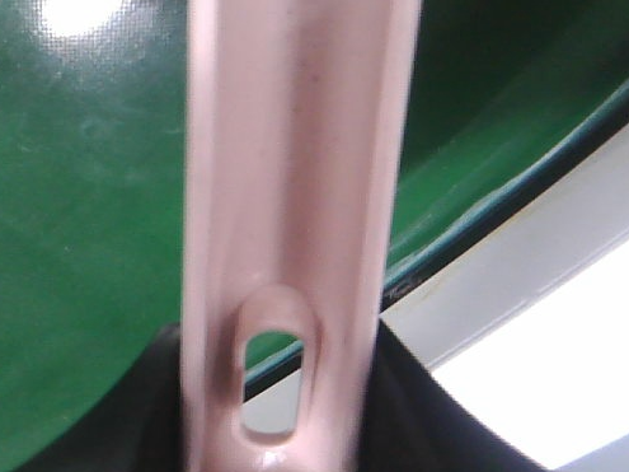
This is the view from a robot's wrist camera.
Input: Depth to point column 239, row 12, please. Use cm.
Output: It's roughly 9.4 cm from the lens.
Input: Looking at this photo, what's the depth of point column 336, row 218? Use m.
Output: Around 0.102 m.
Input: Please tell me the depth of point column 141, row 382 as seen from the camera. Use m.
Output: It's about 0.092 m away.
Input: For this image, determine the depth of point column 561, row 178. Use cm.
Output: 16.8 cm from the camera.
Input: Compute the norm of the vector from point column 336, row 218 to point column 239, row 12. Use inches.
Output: The distance is about 1.4 in.
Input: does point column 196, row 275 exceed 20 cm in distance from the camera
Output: no
